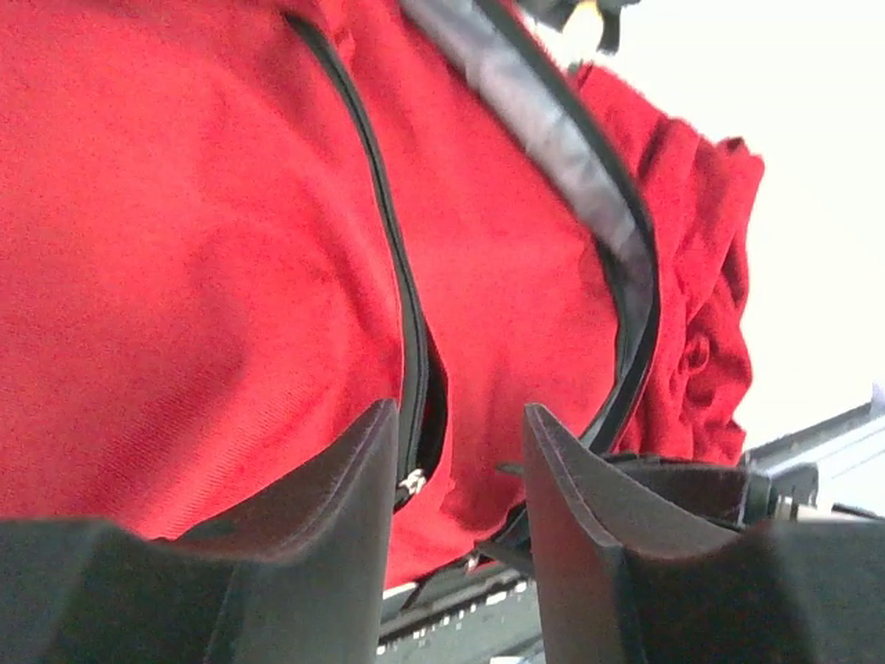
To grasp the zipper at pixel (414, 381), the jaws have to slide left.
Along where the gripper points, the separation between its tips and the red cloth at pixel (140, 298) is 5.5 cm.
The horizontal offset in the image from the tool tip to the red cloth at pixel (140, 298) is 10.8 cm to the left.
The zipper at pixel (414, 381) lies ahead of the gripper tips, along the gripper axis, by 4.9 cm.
